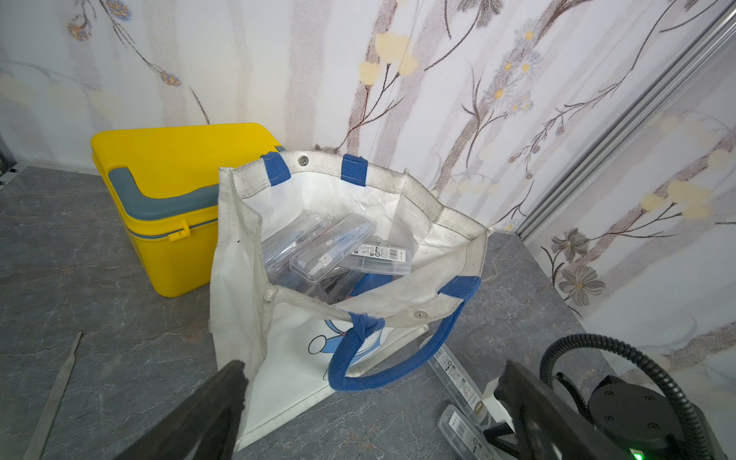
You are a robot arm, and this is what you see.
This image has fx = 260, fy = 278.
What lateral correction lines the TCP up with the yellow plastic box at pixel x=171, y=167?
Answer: It comes to 9.2 in to the left.
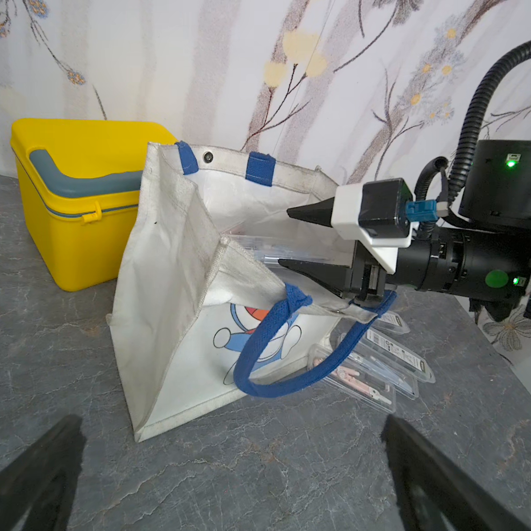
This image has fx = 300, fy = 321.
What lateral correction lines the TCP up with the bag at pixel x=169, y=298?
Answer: It comes to 2.3 in to the left.
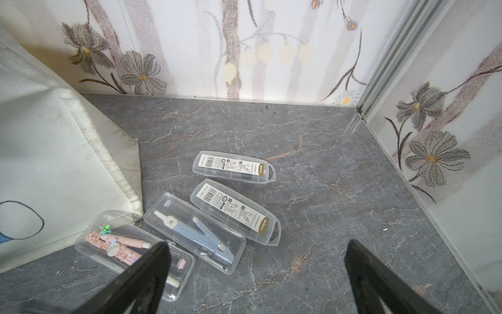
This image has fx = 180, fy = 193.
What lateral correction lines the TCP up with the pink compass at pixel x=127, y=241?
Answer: It comes to 6.3 in to the left.
